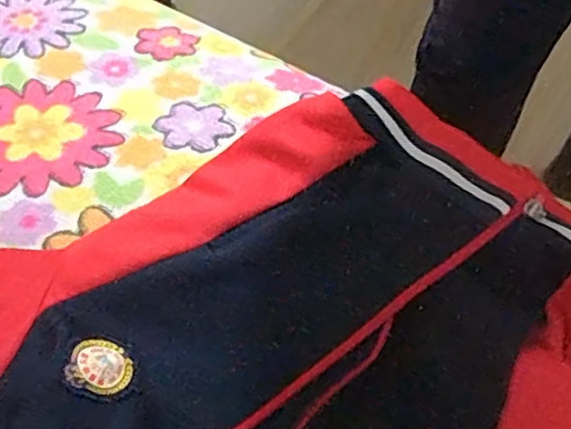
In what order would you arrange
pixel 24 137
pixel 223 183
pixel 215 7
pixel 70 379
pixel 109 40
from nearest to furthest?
pixel 70 379, pixel 223 183, pixel 24 137, pixel 109 40, pixel 215 7

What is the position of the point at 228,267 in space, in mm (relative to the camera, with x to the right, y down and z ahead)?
(-43, 39, 483)

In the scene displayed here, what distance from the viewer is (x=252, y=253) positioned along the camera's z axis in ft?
1.606

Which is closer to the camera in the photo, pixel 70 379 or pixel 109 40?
pixel 70 379

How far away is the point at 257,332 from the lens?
461 millimetres

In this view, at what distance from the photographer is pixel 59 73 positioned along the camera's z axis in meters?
0.613

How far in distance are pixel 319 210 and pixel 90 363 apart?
0.200 metres

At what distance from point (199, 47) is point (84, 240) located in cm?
24.2

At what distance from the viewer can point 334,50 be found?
133.3cm

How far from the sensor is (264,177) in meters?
0.512

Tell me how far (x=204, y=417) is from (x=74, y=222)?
19.4 centimetres

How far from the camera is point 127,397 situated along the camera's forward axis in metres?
0.428

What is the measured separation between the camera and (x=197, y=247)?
0.488 meters

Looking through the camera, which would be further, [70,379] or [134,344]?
[134,344]

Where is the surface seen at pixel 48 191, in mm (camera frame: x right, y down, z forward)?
(-196, -19, 533)

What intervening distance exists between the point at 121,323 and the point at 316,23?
102.8 centimetres

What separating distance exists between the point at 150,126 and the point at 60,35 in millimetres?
156

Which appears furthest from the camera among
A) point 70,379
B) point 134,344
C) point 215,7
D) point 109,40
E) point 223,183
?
point 215,7

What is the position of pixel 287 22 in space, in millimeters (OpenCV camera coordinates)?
(-1, -384, 1374)

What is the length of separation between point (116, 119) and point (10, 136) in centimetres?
9.3

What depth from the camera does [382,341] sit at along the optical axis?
437 mm

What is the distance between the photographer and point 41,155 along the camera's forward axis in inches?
21.94

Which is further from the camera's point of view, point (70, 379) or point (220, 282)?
point (220, 282)
